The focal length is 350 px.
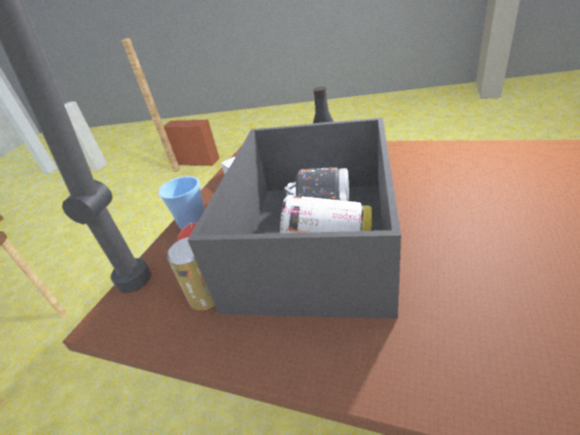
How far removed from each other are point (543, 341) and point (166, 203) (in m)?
0.711

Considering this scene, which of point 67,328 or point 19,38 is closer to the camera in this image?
point 19,38

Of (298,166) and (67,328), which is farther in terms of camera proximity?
(67,328)

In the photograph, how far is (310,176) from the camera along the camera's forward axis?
0.658m

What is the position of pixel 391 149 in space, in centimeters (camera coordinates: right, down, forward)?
(28.7, -19.4, 100.7)

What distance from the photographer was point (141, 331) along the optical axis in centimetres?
61.3

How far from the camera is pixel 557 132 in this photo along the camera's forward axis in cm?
216.4

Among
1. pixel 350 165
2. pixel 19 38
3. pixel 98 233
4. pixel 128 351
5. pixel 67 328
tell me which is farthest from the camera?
pixel 67 328

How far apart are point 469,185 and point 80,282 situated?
1.738m

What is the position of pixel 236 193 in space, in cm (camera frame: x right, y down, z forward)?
(-10.4, -4.7, 69.6)

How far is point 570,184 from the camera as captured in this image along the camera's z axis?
75.6cm

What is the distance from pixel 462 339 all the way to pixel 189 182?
63.1 centimetres

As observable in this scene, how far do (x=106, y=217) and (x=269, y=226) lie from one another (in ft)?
1.075

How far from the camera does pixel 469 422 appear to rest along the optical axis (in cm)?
42.4

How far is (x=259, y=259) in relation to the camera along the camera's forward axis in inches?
20.48

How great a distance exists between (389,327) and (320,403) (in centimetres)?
15.6

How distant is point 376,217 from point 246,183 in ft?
0.948

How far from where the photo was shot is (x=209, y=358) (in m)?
0.549

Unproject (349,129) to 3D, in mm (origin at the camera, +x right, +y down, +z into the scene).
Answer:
(132, -196, 786)

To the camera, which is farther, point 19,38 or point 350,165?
point 350,165

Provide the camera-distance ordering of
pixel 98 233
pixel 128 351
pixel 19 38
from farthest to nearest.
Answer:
pixel 98 233 > pixel 128 351 > pixel 19 38

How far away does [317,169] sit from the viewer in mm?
670

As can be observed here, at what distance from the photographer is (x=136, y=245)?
1.896 m
